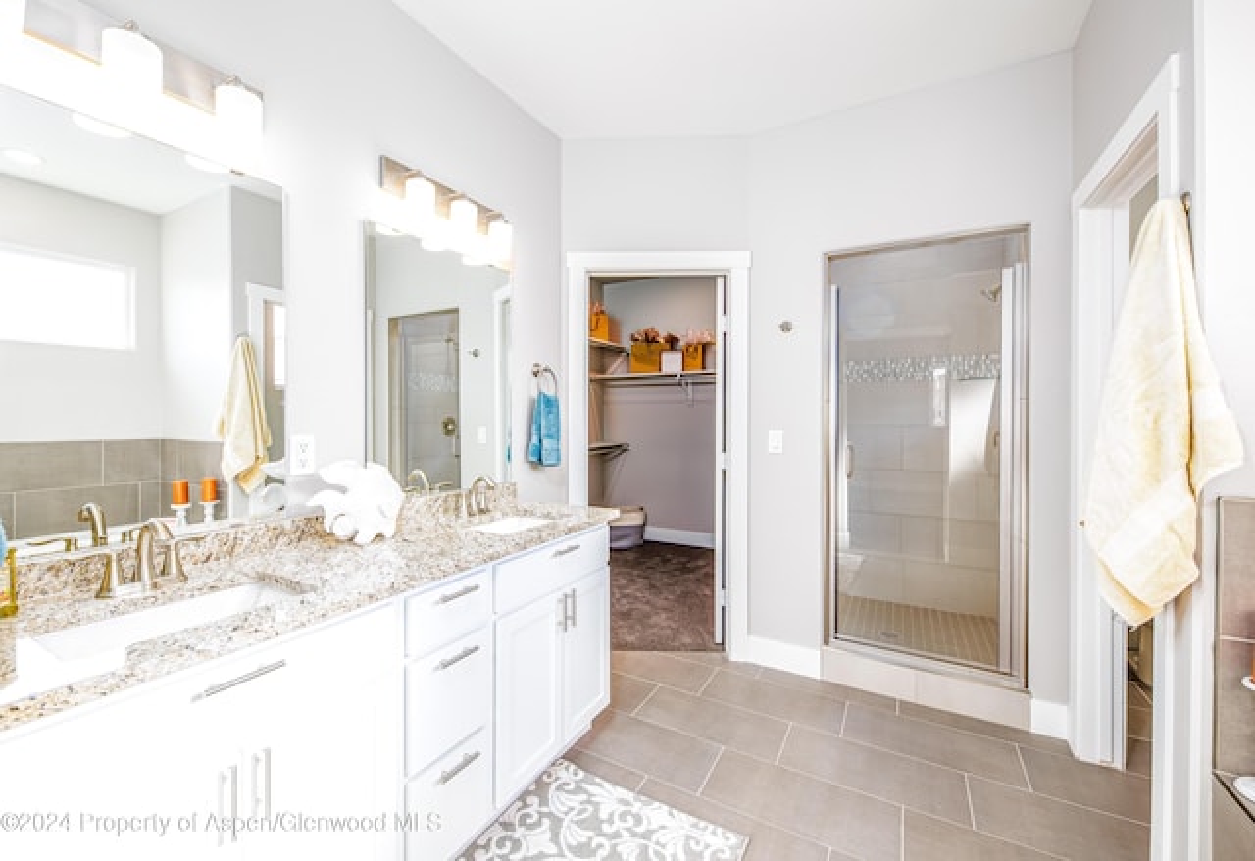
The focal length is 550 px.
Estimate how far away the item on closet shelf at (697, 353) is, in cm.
468.0
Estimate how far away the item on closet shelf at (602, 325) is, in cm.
462.5
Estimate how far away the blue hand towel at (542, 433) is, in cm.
266.9
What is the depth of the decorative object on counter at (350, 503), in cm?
167.8
